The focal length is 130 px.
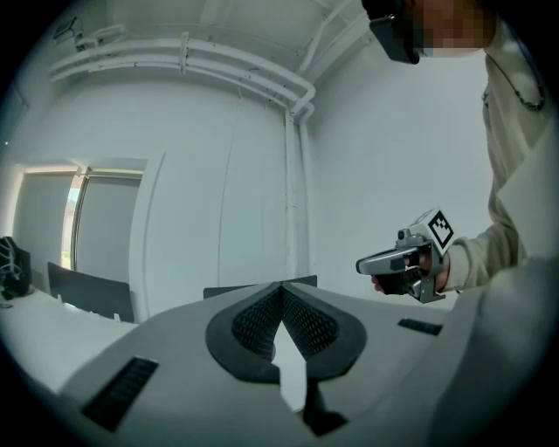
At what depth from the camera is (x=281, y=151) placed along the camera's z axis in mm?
1246

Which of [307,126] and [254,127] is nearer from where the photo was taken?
[254,127]

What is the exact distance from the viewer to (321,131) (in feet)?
4.320

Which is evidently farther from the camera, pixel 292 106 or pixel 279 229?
pixel 292 106

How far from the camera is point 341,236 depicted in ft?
3.392

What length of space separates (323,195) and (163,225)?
130.2 cm

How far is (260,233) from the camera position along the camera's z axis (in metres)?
0.992

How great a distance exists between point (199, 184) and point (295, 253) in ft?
2.922

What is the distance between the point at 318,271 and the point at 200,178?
1227 millimetres

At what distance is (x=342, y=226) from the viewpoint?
3.400 ft

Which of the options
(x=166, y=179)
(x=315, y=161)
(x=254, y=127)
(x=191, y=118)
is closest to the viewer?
(x=166, y=179)

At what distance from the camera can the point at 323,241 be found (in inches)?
45.30

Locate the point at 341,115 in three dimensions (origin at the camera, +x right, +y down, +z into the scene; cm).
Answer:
(68.0, -115.5, 111.8)

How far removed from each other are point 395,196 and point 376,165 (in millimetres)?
301

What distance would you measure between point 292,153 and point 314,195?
0.487m

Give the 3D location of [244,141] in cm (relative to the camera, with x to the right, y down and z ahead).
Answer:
(-30.4, -71.4, 104.6)

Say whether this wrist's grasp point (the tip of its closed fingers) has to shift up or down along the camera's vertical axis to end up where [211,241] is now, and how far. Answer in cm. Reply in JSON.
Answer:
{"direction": "down", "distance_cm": 7.5}

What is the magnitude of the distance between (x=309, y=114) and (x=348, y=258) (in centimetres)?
165.8

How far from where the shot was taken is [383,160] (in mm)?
810

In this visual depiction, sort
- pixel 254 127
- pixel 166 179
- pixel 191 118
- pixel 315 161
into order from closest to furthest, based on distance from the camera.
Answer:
1. pixel 166 179
2. pixel 191 118
3. pixel 254 127
4. pixel 315 161

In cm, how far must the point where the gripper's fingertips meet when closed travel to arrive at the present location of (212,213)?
86.3

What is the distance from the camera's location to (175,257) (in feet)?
2.190

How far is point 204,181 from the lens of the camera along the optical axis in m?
0.832

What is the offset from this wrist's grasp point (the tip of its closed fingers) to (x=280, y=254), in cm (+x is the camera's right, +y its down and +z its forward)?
(0.5, 21.3, 94.1)

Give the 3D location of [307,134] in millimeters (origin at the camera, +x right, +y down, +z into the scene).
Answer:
(337, -1069, 1406)

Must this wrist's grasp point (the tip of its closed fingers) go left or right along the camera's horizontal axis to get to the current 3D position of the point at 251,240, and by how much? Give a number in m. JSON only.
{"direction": "left", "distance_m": 0.214}

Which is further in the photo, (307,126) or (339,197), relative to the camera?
(307,126)
